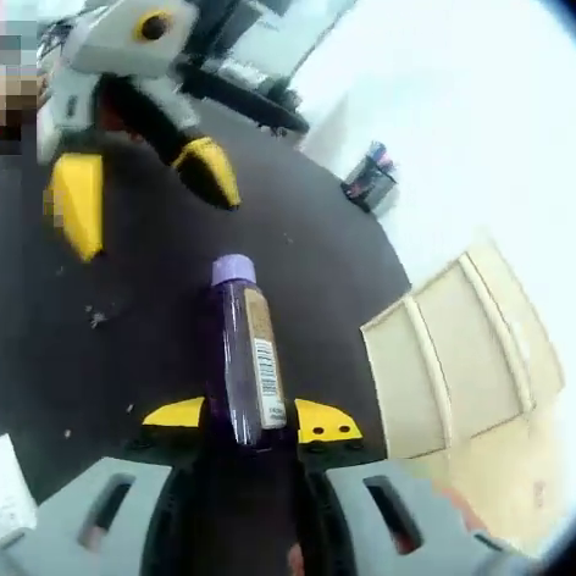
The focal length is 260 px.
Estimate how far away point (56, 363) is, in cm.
9.0
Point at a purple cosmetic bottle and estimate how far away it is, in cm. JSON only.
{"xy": [244, 380], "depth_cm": 10.5}
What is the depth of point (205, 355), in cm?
13.7
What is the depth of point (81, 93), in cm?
9.6
